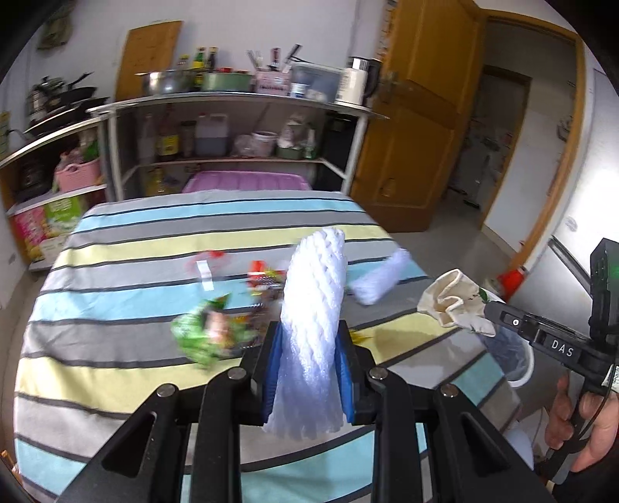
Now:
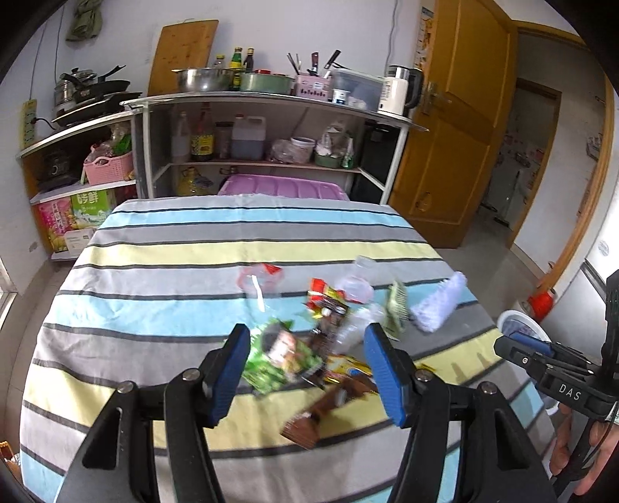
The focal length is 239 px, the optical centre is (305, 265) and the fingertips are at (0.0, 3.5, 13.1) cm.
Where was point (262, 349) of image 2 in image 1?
[201, 327]
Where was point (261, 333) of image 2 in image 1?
[200, 313]
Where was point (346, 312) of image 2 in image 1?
[281, 287]
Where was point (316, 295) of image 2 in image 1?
[254, 274]
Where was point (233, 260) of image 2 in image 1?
[187, 251]
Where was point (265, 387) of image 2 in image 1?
[204, 362]
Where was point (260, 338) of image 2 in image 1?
[200, 318]
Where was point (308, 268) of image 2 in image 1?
[255, 253]
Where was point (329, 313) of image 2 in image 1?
[266, 289]
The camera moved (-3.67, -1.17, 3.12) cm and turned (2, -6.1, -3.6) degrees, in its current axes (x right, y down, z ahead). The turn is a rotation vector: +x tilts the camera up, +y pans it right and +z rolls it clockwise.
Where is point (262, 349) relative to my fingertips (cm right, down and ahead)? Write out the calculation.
Match in image 1: (201, 327)
Lens distortion: too large to triangulate
Depth ≈ 15.1 cm
Right of the camera ≈ -2.9 cm
Down from the camera ≈ 5.6 cm
From the fingertips = (right, down, depth) − fingertips = (-2.9, 5.6, 15.1) − (0.0, 3.5, 13.1) = (-2.9, 2.1, 2.0) cm
If I closed now, would that point be between the fingertips? no
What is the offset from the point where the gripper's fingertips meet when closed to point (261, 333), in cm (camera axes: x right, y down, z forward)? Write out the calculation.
Match in image 1: (200, 313)
Lens distortion: too large to triangulate
Depth ≈ 15.7 cm
Right of the camera ≈ -3.0 cm
Down from the camera ≈ 4.7 cm
From the fingertips = (right, down, depth) − fingertips = (-3.0, 4.7, 15.7) − (0.0, 3.5, 13.1) = (-3.0, 1.2, 2.6) cm
If I closed now, would that point be between the fingertips? no
